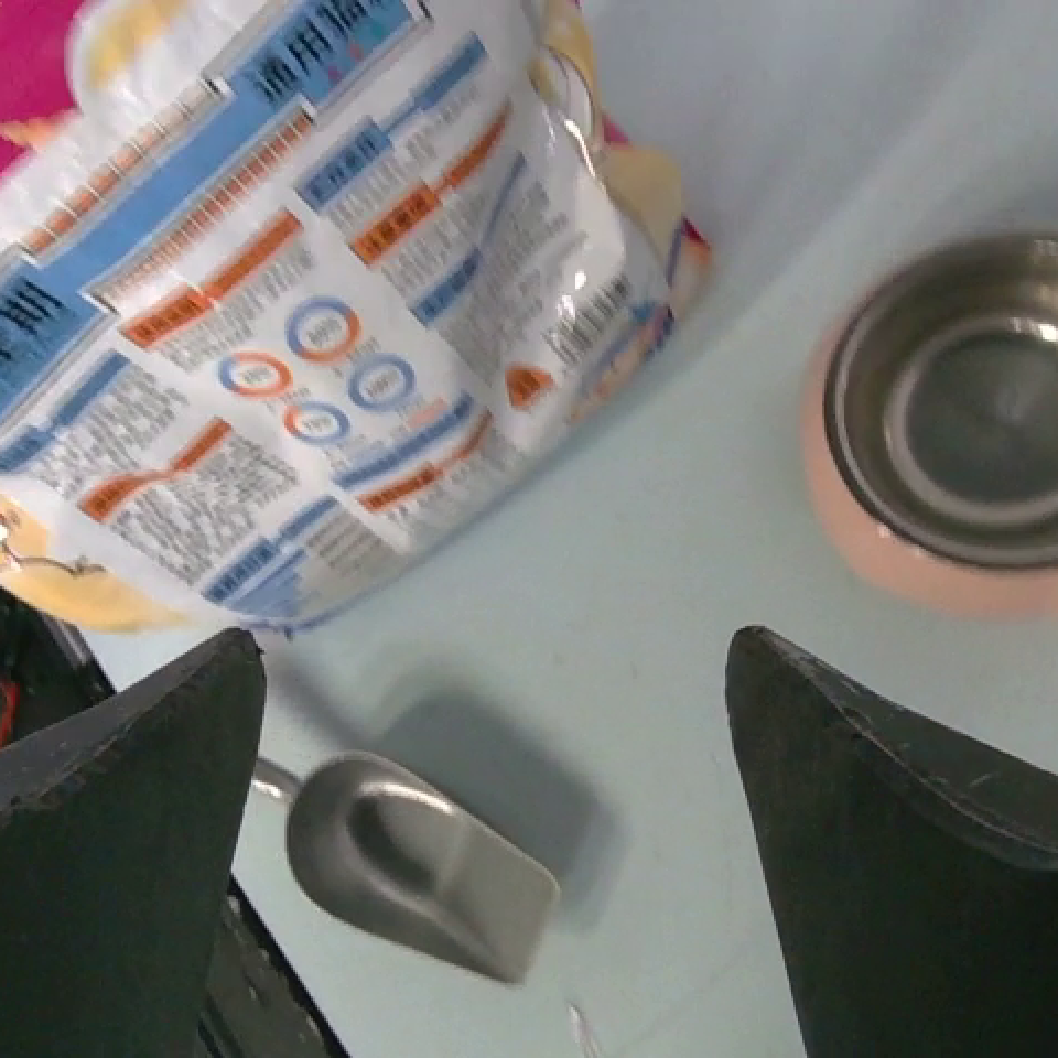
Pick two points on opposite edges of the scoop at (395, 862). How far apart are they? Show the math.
Physical size ≈ 7.4 cm
Opposite edges: (362, 929), (433, 787)
Apparent size = √((433 − 362)² + (929 − 787)²) = 159 px
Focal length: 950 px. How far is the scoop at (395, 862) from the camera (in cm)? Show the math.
Distance from the camera = focal length × physical size / apparent size = 950 × 7.4 / 159 = 44.2 cm
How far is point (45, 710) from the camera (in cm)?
57.9
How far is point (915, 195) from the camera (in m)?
0.433
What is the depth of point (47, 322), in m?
0.280
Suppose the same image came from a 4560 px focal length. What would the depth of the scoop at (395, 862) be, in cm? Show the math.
Distance from the camera = focal length × physical size / apparent size = 4560 × 7.4 / 159 = 212.2 cm
